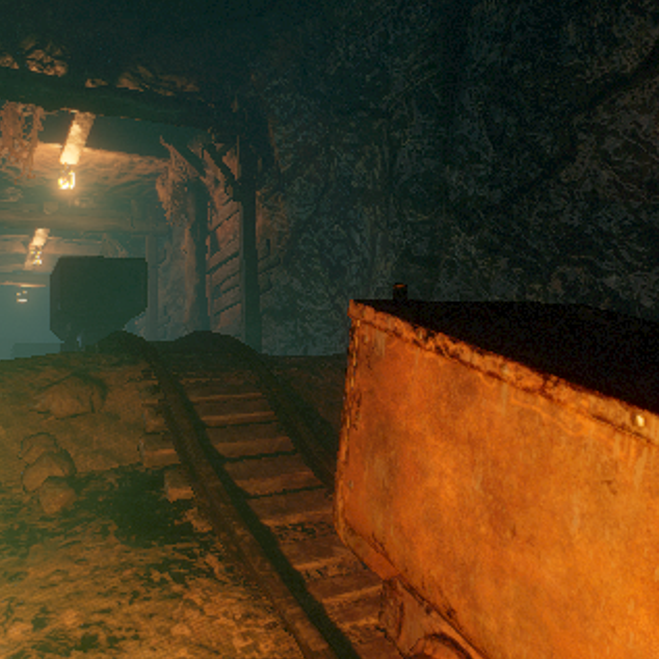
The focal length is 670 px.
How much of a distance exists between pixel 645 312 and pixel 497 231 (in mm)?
1516

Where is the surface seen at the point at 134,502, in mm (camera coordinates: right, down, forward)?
(-1019, 910, 3820)

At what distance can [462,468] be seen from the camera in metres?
1.58

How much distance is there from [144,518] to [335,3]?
20.5 ft

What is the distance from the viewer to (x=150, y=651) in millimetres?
2567

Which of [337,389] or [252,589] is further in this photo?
[337,389]

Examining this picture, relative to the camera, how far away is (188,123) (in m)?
9.57

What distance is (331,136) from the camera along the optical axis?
848 cm

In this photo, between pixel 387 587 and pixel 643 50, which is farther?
pixel 643 50

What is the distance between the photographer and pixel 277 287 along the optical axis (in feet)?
35.6

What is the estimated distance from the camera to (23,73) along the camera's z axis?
921 centimetres

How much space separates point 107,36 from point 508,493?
9.10 metres

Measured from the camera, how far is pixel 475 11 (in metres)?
6.11

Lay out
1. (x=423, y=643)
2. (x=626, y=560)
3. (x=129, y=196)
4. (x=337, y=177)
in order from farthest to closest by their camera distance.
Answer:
(x=129, y=196), (x=337, y=177), (x=423, y=643), (x=626, y=560)

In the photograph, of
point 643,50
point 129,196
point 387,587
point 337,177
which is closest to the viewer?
point 387,587

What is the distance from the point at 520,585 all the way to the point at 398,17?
6.85 meters

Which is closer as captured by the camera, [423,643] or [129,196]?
[423,643]

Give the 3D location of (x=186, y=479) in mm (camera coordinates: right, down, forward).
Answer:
(-770, 818, 3916)

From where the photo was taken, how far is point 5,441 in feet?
13.6

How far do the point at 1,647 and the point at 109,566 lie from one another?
553mm

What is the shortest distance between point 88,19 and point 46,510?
6.96m

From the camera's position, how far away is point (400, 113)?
6.80 metres

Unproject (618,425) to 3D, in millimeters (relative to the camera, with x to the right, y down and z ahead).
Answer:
(522, 170, 1155)
